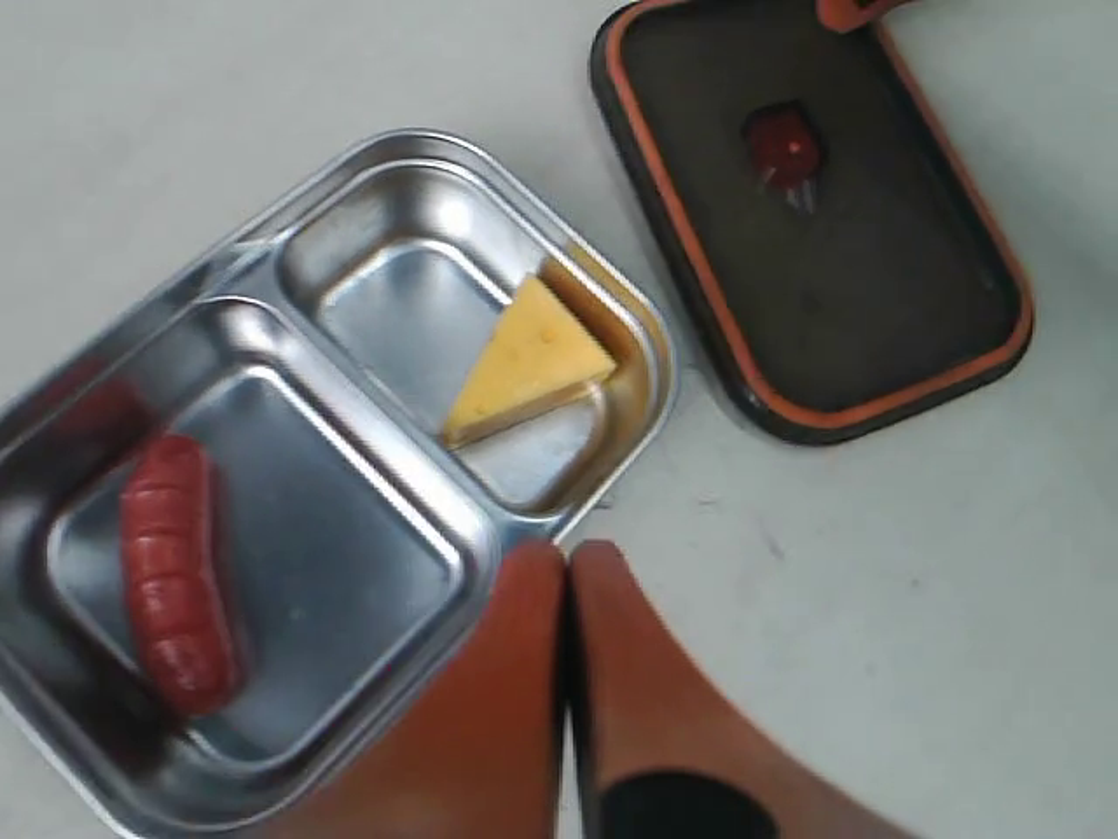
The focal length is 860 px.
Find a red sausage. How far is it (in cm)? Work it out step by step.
Location: (172, 595)
Endpoints: (155, 440), (193, 716)
Size in pixels = sqrt((193 - 155)**2 + (716 - 440)**2) = 279 px
Actual size ~ 9.5 cm
Distance from the camera = focal length * actual size / size in pixels = 860 * 9.5 / 279 = 29.3 cm
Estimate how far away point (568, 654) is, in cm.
9.9
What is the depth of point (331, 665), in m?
0.308
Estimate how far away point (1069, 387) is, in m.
0.397
